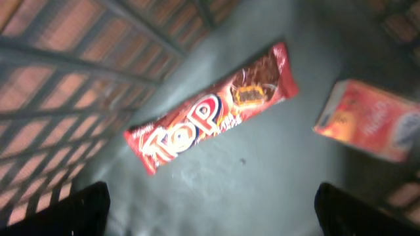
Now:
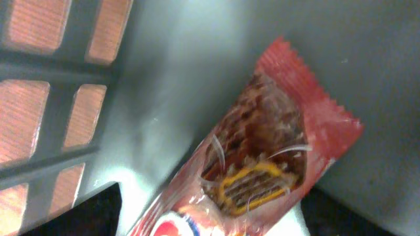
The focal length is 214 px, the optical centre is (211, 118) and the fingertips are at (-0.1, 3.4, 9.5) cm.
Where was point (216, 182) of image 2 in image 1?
[237, 88]
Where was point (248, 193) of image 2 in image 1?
[247, 97]
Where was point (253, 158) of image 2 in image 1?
[255, 83]
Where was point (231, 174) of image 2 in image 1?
[244, 86]
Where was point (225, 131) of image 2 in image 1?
[248, 69]
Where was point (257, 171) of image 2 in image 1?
[254, 89]
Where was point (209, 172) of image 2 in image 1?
[235, 83]
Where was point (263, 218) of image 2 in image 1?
[249, 110]
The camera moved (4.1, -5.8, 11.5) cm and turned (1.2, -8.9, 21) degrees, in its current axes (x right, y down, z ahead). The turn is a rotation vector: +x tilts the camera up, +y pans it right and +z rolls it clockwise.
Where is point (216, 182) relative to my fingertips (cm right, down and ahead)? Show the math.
Same point in image 1: (237, 88)
Lens distortion: small
With the camera's turn undone = (237, 88) rotated by (-1.2, 8.9, -21) degrees = (259, 78)
Shift in y = 78 - 182 = -104 px
Pixels from centre = 78 - 118 = -40 px
Depth = (focal length * move down - pixels from centre * move ahead) / shift = (214 * (-5.8) - (-40) * 11.5) / (-104) = (-1241.2 - (-460)) / (-104) = -781.2 / (-104) = 7.5 cm
Right of the camera = (x - centre x) * depth / focal length = (216 - 211) * 7.5 / 214 = 0.2 cm
Down from the camera = (y - centre y) * depth / focal length = (182 - 118) * 7.5 / 214 = 2.2 cm
From the fingertips = (right, down, depth) - fingertips = (0.2, 2.2, 7.5) - (-0.1, 3.4, 9.5) = (0.3, -1.2, -2.0) cm
Between the fingers? no
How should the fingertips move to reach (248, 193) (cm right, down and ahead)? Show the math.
Same point in image 1: (247, 97)
Lens distortion: small
With the camera's turn undone = (247, 97) rotated by (-1.2, 8.9, -21) degrees = (272, 83)
Shift in y = 83 - 193 = -110 px
Pixels from centre = 83 - 118 = -35 px
Depth = (focal length * move down - pixels from centre * move ahead) / shift = (214 * (-5.8) - (-35) * 11.5) / (-110) = (-1241.2 - (-402.5)) / (-110) = -838.7 / (-110) = 7.6 cm
Right of the camera = (x - centre x) * depth / focal length = (248 - 211) * 7.6 / 214 = 1.3 cm
Down from the camera = (y - centre y) * depth / focal length = (193 - 118) * 7.6 / 214 = 2.7 cm
From the fingertips = (right, down, depth) - fingertips = (1.3, 2.7, 7.6) - (-0.1, 3.4, 9.5) = (1.4, -0.7, -1.9) cm
Between the fingers? maybe
